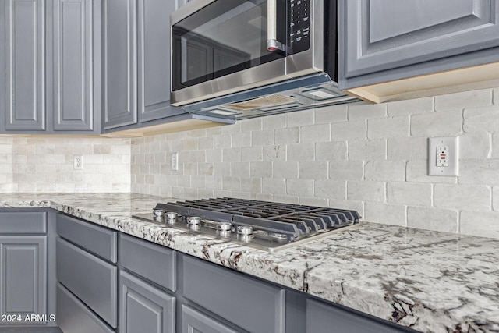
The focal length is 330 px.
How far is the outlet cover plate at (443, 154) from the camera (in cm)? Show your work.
Opposite edges: (443, 136), (443, 176)
Physical size ≈ 12.6 cm
Apparent size = 176 - 136 = 40 px
Depth = focal length * physical size / apparent size = 330 * 12.6 / 40 = 104.0 cm
